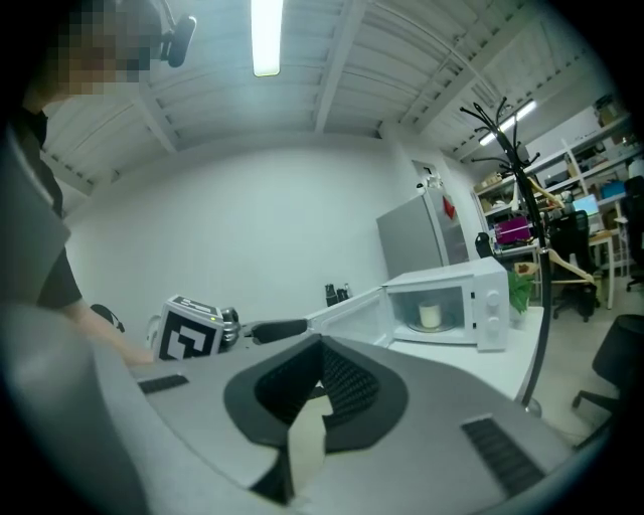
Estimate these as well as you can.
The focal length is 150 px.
Operator: depth check: the point at (401, 347) beyond the point at (257, 185)?
Robot: No
Operator: Estimate the extra distance from the camera to the point at (377, 120) compared with the point at (374, 306).
Robot: 105.1 centimeters
Operator: Of the point at (444, 259) and the point at (355, 263), which has the smaller depth?
Robot: The point at (444, 259)
Operator: What is the depth value of the point at (231, 199)?
Robot: 116.2 centimeters
